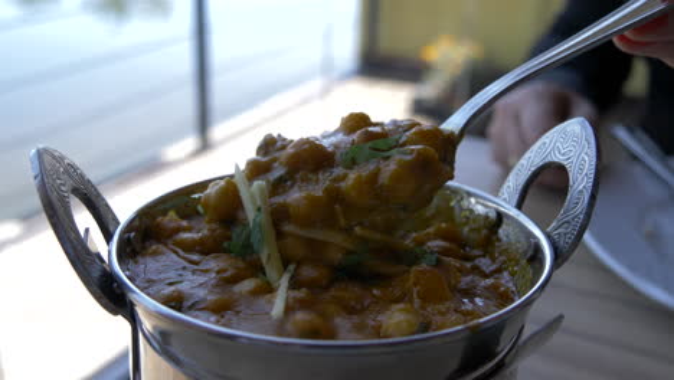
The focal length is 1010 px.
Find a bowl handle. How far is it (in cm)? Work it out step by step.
Position in the image: (66, 229)
Opposite edges: (43, 147), (131, 323)
Size in the image = √((131 − 43)² + (323 − 147)²) = 197 px
Real size ≈ 6.3 cm
Distance from the camera = focal length × real size ÷ size in the image = 1010 × 6.3 ÷ 197 = 32.3 cm
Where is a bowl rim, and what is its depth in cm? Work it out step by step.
Position in the image: (333, 344)
Opposite edges: (126, 288), (549, 279)
Size in the image = √((549 − 126)² + (288 − 279)²) = 423 px
Real size ≈ 12.3 cm
Distance from the camera = focal length × real size ÷ size in the image = 1010 × 12.3 ÷ 423 = 29.4 cm
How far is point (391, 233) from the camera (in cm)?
34.6
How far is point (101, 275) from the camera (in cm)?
32.2
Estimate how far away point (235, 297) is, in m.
0.324
